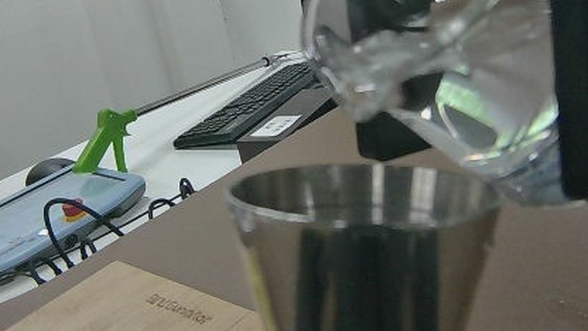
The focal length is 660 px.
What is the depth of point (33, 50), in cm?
263.6
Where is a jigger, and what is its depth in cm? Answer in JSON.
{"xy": [363, 256], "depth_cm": 9.9}
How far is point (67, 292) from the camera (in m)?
0.548
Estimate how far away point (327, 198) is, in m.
0.143
